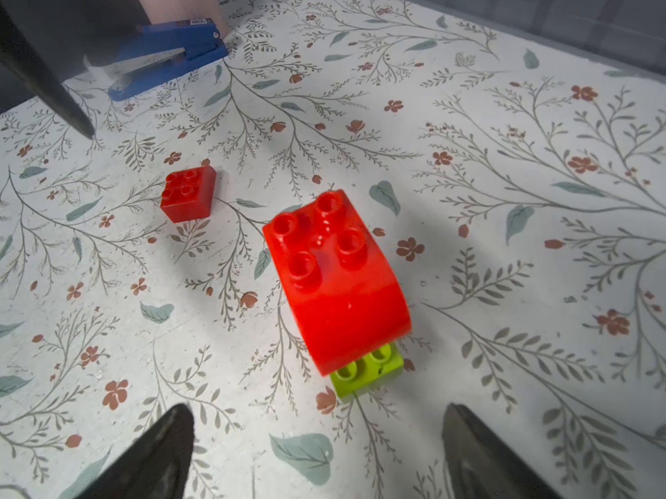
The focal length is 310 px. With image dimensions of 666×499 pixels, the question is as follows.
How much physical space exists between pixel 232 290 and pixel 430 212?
144 millimetres

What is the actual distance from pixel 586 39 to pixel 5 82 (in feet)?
2.245

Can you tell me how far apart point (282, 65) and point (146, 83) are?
0.549 ft

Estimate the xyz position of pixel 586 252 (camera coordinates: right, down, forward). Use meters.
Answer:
(0.147, 0.001, 0.185)

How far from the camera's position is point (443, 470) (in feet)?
0.466

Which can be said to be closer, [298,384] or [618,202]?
[298,384]

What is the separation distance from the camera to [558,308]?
171 mm

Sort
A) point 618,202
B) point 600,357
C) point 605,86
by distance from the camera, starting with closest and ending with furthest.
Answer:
point 600,357
point 618,202
point 605,86

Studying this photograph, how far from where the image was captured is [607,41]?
269 mm

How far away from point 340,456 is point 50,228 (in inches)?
11.74

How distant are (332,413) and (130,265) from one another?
181mm

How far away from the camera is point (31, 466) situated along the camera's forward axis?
0.164 m

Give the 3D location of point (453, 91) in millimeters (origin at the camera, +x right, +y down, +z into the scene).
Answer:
(106, -132, 277)

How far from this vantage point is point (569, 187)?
0.210 m

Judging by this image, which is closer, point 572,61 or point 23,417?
point 23,417

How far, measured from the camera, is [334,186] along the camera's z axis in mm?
240

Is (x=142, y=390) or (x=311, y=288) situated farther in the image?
(x=142, y=390)

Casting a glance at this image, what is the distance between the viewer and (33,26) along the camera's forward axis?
1.277 feet

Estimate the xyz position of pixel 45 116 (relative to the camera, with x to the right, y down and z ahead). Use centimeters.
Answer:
(-35.8, -15.4, 36.7)

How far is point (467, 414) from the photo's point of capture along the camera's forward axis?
86mm

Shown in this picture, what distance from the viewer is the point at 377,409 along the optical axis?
0.518ft

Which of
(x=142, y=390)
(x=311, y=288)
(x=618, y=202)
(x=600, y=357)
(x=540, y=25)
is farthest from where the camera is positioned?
(x=540, y=25)

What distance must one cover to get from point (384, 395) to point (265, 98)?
28.3 cm
